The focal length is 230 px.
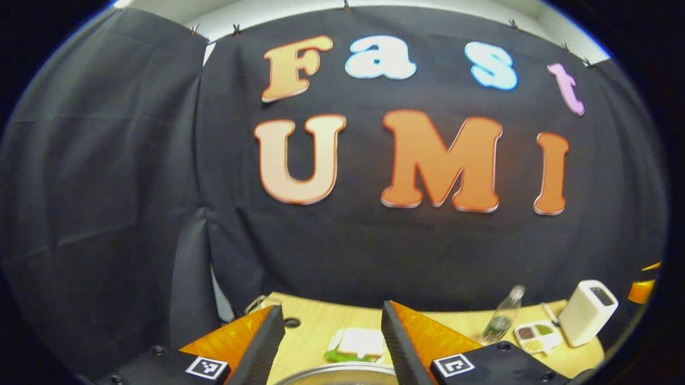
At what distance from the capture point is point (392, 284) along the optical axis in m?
0.596

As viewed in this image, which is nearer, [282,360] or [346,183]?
[282,360]

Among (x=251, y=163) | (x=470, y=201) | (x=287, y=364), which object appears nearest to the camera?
(x=287, y=364)

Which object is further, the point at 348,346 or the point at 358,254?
the point at 358,254

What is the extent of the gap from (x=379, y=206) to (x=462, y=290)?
1.268 ft

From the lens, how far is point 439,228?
1.767ft

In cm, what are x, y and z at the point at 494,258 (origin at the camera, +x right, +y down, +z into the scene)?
(43.3, 20.0, 50.2)

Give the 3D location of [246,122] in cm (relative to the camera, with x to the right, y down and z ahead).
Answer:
(-32.7, -28.2, 69.8)

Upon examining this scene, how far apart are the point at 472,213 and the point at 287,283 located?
0.640 m

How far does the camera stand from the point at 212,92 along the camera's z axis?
0.710m

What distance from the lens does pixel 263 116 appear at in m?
0.672

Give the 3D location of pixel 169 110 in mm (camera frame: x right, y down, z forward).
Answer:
(-648, -379, 614)

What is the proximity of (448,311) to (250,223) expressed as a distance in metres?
0.746

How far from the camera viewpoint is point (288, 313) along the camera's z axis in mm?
577

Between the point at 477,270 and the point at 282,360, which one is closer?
the point at 282,360

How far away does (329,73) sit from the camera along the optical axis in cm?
58.9

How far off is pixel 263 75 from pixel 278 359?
969 millimetres

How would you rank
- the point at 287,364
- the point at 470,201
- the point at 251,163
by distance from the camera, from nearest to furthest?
the point at 287,364, the point at 470,201, the point at 251,163

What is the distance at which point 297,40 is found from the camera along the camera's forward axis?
603 millimetres

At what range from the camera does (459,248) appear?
527 millimetres

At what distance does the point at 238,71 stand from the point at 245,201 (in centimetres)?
57.7

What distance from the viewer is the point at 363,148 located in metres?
0.586

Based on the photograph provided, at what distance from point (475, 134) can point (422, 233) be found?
0.334 meters
